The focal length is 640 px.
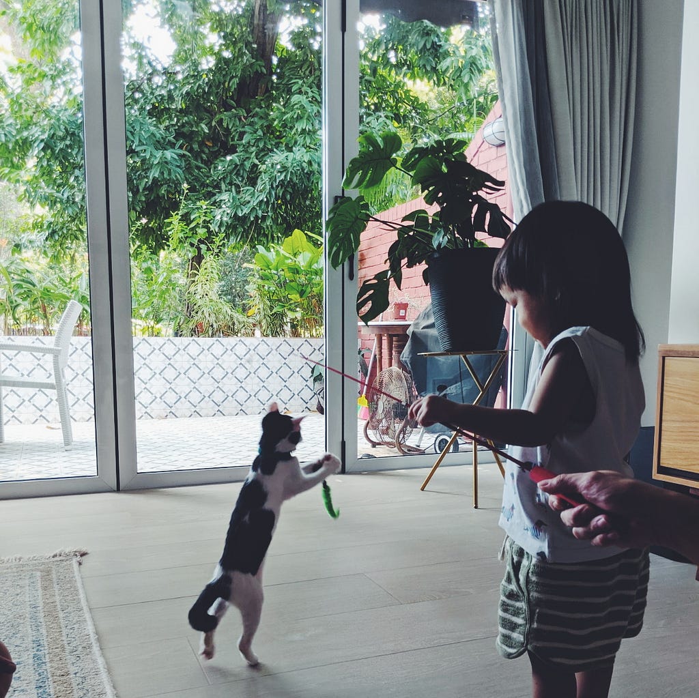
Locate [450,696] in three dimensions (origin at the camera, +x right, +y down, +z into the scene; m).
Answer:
(0.20, 0.68, 1.24)

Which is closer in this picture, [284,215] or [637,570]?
[637,570]

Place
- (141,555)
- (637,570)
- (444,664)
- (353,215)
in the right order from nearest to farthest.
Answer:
(637,570) < (444,664) < (141,555) < (353,215)

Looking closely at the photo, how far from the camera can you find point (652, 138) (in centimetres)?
314

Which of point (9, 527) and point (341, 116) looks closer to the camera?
point (9, 527)

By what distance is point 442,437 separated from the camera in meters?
3.32

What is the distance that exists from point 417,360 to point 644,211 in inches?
52.8

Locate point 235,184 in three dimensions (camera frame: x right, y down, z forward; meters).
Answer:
(-0.53, -0.76, 2.96)

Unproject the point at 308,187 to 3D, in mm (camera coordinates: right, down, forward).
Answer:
(-197, -770, 3049)

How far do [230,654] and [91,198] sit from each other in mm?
2010

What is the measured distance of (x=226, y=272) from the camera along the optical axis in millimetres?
2967

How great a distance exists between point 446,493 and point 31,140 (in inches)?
90.7

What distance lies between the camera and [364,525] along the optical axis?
2.28 metres

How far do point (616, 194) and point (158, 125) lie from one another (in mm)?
2164

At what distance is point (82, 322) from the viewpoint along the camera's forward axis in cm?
276

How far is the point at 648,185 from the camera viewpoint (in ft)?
10.3

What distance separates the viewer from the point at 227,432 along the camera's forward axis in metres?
3.03

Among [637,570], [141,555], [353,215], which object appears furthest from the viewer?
[353,215]

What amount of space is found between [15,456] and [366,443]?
1587mm

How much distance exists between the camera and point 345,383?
3.11m

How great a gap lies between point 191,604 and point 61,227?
1.80 metres

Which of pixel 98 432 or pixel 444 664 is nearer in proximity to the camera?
pixel 444 664

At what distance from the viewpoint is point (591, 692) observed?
3.45 feet
